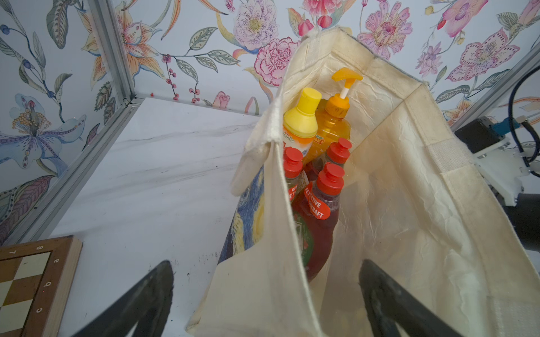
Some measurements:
<question>in this photo, which way does the chessboard @ 47,269 have to slide to end up at the yellow cap @ 310,98: right or left?
(A) right (B) left</question>
<answer>(A)</answer>
<question>In the wrist camera image, does the chessboard @ 47,269 need to be moved right or left to be at the yellow-capped bottle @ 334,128?
(A) right (B) left</question>
<answer>(A)</answer>
<question>The red cap @ 330,183 wider than 4.1 centimetres?
(A) No (B) Yes</question>
<answer>(A)</answer>
<question>To bring the red cap @ 330,183 to the chessboard @ 47,269, should the robot move it toward the left or the right side of the image?
(A) left (B) right</question>
<answer>(A)</answer>
<question>Given the yellow-capped bottle, is the red cap @ 330,183 down or up from it in the picture?
(A) up (B) down</question>
<answer>(B)</answer>
<question>Is the yellow-capped bottle supposed to come closer to the camera or go farther from the camera to get to the red cap @ 330,183?
(A) farther (B) closer</question>
<answer>(B)</answer>
<question>Going by the picture alone, is the chessboard @ 47,269 up or down from the yellow-capped bottle? Pick one.
(A) down (B) up</question>
<answer>(A)</answer>
